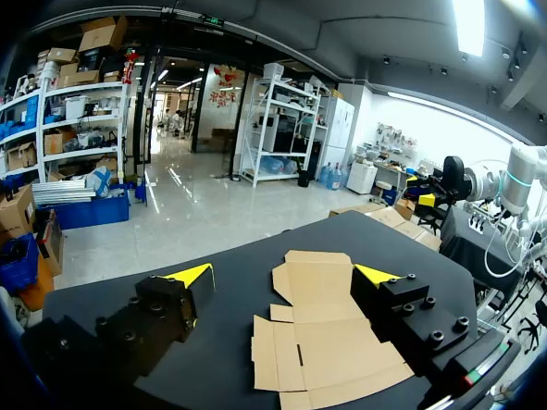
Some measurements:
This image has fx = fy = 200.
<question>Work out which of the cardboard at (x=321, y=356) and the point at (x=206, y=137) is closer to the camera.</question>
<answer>The cardboard at (x=321, y=356).</answer>
